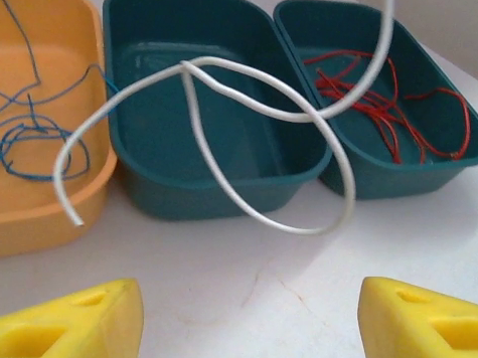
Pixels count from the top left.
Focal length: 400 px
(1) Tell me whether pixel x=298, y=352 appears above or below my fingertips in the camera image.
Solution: Below.
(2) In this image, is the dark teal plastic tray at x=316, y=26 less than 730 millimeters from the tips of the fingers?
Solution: Yes.
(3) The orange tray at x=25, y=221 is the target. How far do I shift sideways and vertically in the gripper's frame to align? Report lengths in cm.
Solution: 12.1 centimeters to the left, then 5.5 centimeters down.
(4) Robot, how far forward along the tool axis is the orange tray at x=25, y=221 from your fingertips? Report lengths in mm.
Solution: About 105 millimeters.
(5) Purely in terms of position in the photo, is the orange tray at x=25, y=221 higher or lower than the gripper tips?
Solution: Higher.
